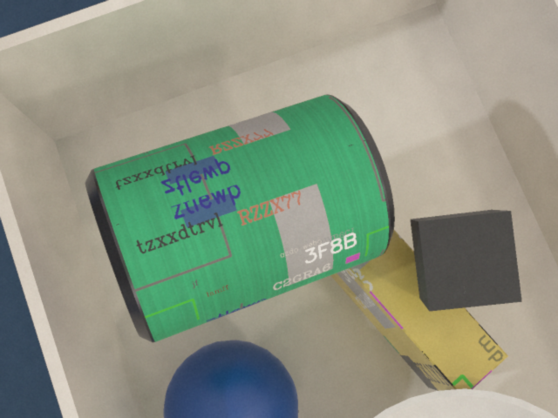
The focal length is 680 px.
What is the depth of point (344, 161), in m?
0.259
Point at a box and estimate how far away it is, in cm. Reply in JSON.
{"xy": [415, 330], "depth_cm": 31.4}
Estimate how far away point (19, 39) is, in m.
0.295
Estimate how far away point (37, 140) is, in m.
0.366
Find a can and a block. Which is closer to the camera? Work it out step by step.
Can: pixel (241, 213), depth ~ 24.9 cm
Block: pixel (466, 259), depth ~ 27.8 cm
Comparison: 24.9 < 27.8
Answer: can
